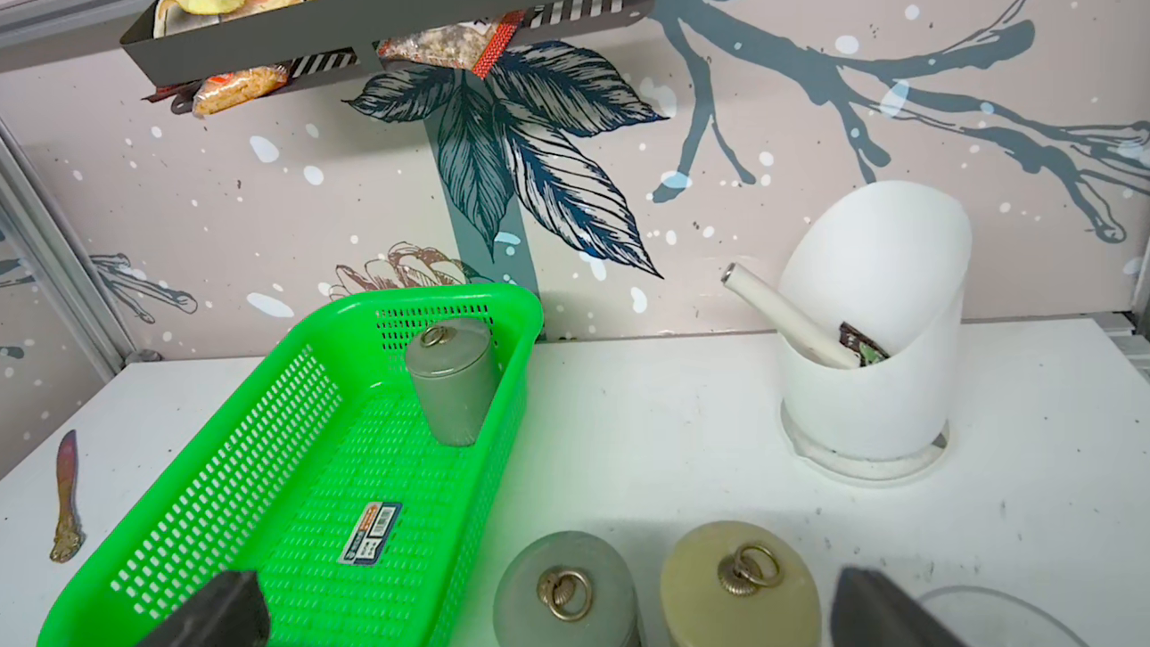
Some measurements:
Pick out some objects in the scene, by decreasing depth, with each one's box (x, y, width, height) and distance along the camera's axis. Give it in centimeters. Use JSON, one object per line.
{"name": "brown knife", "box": [50, 430, 34, 133], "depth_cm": 57.1}
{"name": "gray canister with ring", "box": [405, 316, 95, 131], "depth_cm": 51.7}
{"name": "white plastic container", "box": [778, 182, 194, 298], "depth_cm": 44.4}

